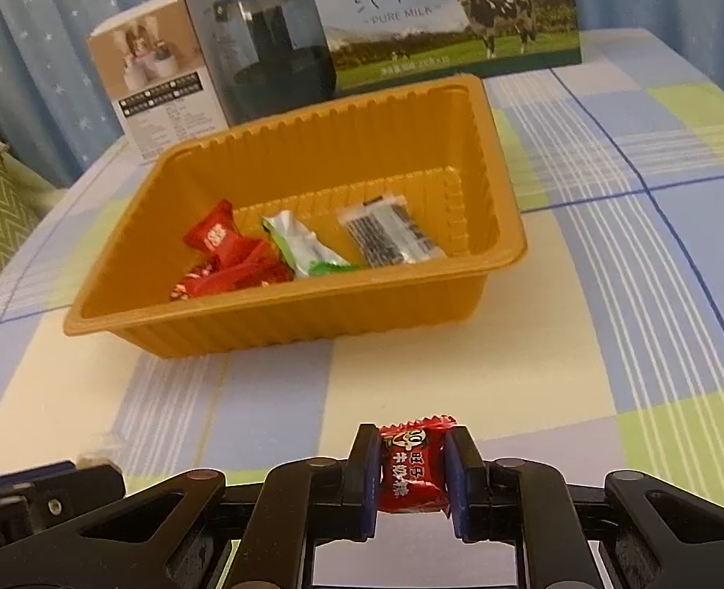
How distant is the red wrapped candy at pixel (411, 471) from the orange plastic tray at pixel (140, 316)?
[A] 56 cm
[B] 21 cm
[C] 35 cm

[B] 21 cm

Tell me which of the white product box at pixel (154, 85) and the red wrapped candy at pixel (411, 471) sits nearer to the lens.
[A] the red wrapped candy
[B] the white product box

[A] the red wrapped candy

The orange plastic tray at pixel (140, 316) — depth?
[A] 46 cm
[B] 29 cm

[B] 29 cm

